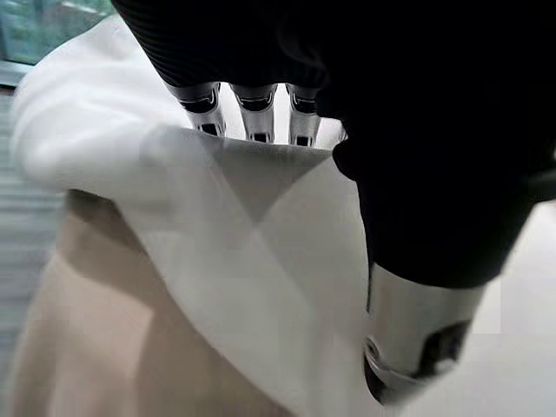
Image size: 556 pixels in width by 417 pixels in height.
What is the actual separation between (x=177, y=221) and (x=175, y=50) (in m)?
0.09

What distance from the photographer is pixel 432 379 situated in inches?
2.92

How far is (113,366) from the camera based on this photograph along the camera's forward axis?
12.4cm

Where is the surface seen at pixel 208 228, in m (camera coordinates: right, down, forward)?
(-0.043, 0.007, 0.145)

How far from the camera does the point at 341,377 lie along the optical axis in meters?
0.12

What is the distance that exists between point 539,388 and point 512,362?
0.02 m

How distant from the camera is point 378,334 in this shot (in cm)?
7.6

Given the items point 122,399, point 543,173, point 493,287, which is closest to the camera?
point 543,173

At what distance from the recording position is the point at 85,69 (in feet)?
0.60

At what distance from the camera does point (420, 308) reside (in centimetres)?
6.6

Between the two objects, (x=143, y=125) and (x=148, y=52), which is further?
(x=143, y=125)

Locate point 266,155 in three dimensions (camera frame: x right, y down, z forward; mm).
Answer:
(-11, -36, 155)

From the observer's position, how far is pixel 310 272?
14.0cm

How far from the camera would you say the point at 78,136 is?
0.482ft

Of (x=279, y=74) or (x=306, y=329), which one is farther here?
(x=306, y=329)

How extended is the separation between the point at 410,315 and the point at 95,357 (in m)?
0.14

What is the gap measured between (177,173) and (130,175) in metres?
0.03

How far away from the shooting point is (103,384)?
0.394 feet

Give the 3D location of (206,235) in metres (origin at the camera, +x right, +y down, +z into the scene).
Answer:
(-0.043, 0.010, 0.144)

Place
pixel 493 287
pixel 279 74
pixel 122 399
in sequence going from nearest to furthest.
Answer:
pixel 279 74
pixel 122 399
pixel 493 287

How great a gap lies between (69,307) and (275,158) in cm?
13.3

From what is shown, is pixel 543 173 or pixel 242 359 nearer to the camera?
pixel 543 173

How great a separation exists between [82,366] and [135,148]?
0.363ft
